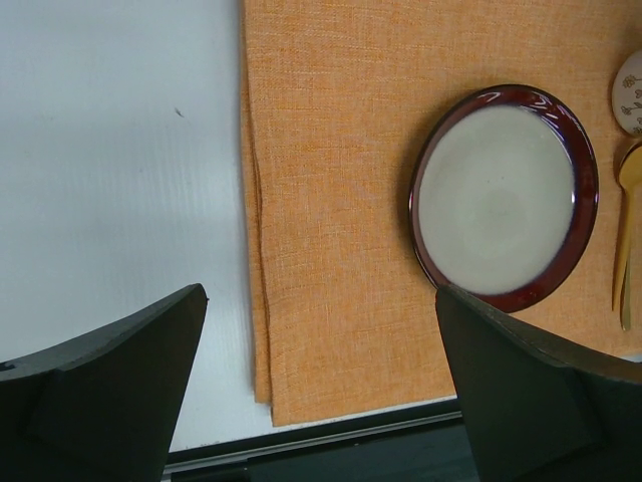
- Quick one: is the orange cloth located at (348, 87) leftward of the tool tip?
- No.
- How far do I need to slide sideways to line up with the plate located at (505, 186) in mm? No need to be exact.
- 167 mm to the right.
- How far in the gripper's pointing direction does the orange cloth lie beyond the fingertips in mm? No need to be exact.
- 207 mm.
